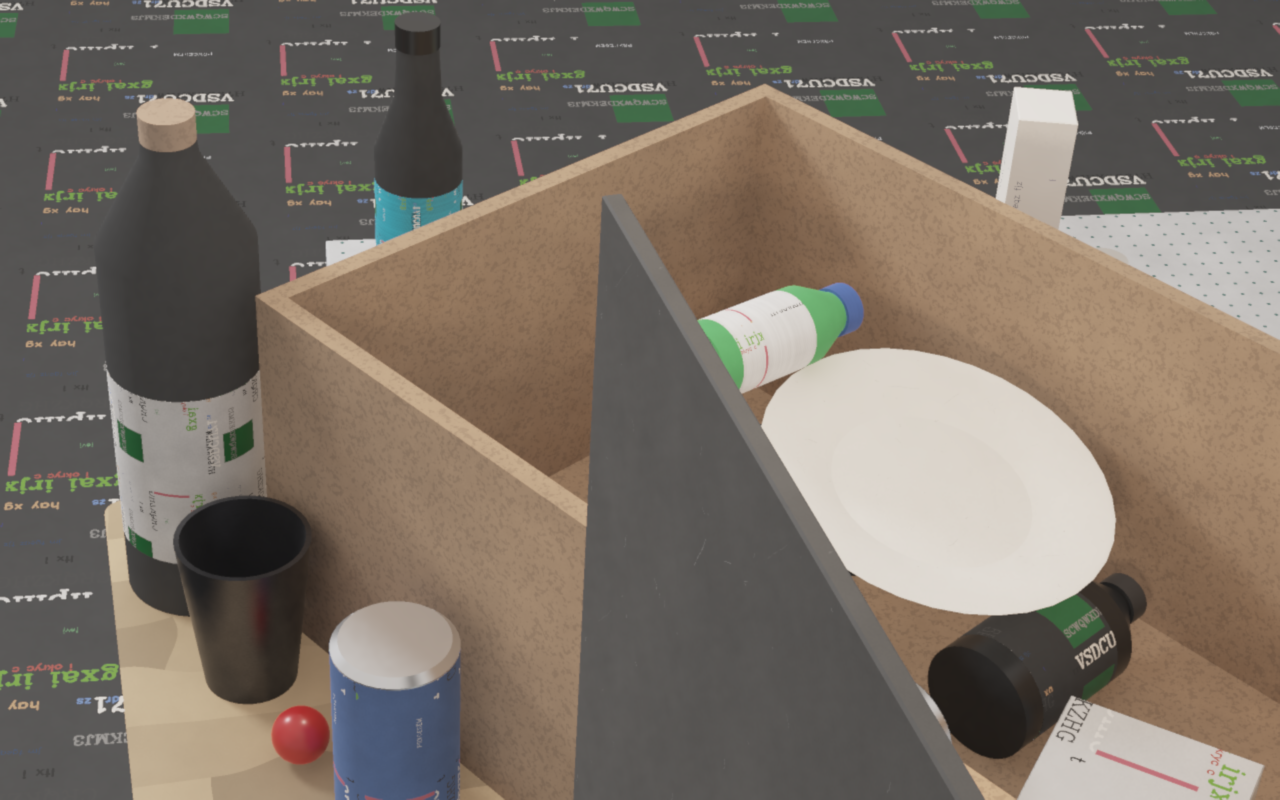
**Question:** What's the depth of the cup at pixel (x=245, y=610) in this frame?
A: 2.10 m B: 1.20 m C: 3.70 m
**Answer:** B

**Question:** depth check: the spot at (x=414, y=665) vs the spot at (x=715, y=529), which is farther
A: the spot at (x=715, y=529) B: the spot at (x=414, y=665)
**Answer:** B

**Question:** Kindly provide the distance between the cup at pixel (x=245, y=610) and the bottle at pixel (x=1034, y=665).
A: 0.43 m B: 2.49 m C: 1.39 m D: 0.77 m
**Answer:** A

**Question:** If I'm looking through this camera, how far away is the bottle at pixel (x=1034, y=665)?
A: 0.58 m B: 1.21 m
**Answer:** B

